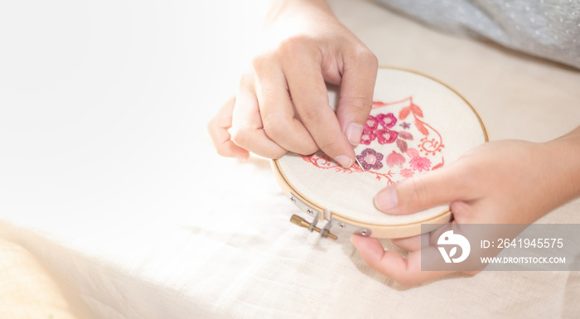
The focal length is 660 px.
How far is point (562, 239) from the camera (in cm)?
47.7
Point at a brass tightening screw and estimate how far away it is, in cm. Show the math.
Pixel: (307, 225)
Opposite edges: (291, 217), (335, 239)
Span in the image = √((335 - 291)² + (239 - 217)²) = 49 px
Real span ≈ 3.6 cm
Depth = focal length · real span / span in the image = 660 · 3.6 / 49 = 48.5 cm
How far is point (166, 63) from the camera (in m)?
0.621
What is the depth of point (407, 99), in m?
0.523
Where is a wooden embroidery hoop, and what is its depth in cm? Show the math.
Pixel: (358, 222)
Opposite edges: (306, 227), (476, 113)
Span in the image = √((476 - 306)² + (227 - 113)²) = 205 px
Real span ≈ 13.9 cm
Depth = focal length · real span / span in the image = 660 · 13.9 / 205 = 44.8 cm
